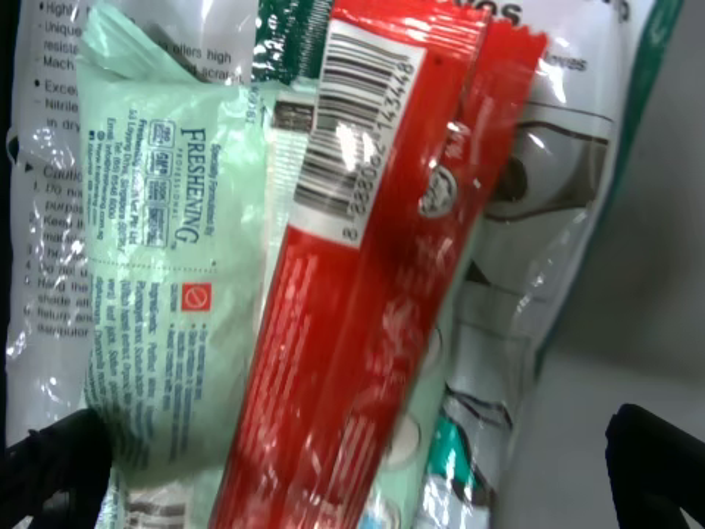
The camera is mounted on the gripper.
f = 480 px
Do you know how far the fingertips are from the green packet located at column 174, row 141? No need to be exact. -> 6cm
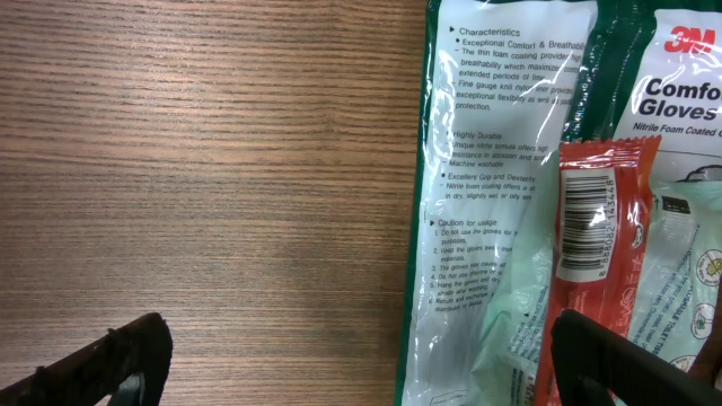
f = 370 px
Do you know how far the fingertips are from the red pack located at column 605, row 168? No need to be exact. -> 8cm
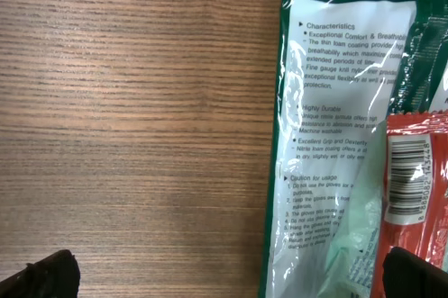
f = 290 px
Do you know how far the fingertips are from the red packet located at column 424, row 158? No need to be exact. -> 8cm
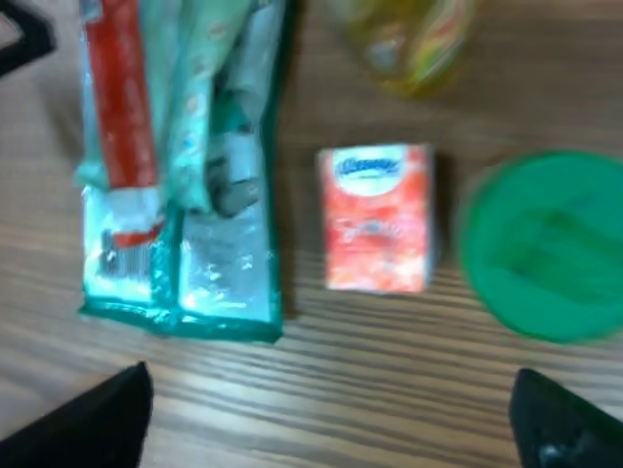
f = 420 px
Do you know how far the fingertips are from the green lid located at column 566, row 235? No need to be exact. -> 10cm
